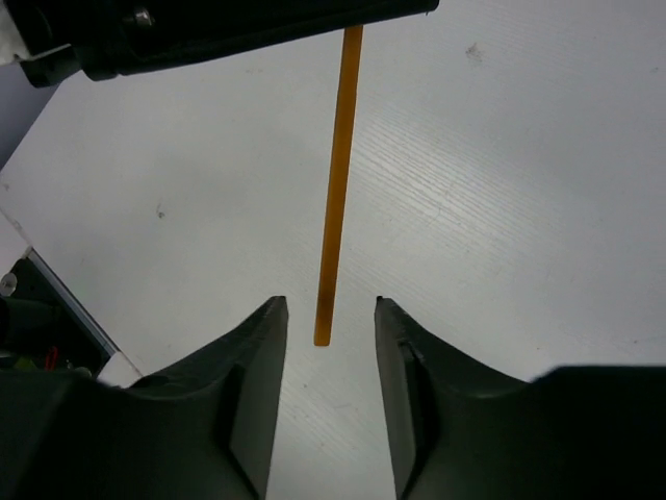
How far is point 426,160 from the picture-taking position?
36.1 cm

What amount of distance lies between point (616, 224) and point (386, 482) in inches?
10.31

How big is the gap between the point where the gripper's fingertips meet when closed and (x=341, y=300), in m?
0.212

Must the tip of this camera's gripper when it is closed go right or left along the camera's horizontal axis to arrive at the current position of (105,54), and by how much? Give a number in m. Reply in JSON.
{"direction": "left", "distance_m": 0.049}

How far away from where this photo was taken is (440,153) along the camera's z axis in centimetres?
35.8

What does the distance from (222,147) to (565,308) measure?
357 mm

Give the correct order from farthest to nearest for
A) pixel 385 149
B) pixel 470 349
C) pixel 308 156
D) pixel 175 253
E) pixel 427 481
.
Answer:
pixel 175 253 → pixel 308 156 → pixel 385 149 → pixel 470 349 → pixel 427 481

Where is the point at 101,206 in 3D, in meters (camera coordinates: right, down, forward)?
(-0.270, -0.049, 0.482)

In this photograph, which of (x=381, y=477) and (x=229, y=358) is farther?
(x=381, y=477)

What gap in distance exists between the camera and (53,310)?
455 millimetres

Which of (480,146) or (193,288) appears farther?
(193,288)

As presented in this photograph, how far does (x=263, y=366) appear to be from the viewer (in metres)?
0.101

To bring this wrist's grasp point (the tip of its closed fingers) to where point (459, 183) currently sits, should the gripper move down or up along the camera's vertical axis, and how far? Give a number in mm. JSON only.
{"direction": "up", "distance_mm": 75}

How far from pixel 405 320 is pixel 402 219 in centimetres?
25.1

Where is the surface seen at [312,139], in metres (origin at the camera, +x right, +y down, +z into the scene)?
(-0.016, -0.108, 0.405)

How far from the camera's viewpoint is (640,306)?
286 millimetres

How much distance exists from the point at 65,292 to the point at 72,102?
0.259 meters

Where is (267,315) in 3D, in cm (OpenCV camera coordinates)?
(-1.8, 1.9, 12.0)

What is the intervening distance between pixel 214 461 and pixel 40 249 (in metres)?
0.556

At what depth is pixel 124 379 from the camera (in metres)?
0.418

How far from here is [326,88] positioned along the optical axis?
413mm

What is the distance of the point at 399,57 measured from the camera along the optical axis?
0.393m

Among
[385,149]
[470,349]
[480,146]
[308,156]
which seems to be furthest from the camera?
[308,156]

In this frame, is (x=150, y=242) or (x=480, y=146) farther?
(x=150, y=242)

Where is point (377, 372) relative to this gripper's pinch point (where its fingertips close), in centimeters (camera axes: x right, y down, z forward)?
(3.9, 8.1, 18.7)

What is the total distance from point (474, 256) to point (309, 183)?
16.5cm

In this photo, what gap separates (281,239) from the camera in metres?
0.392
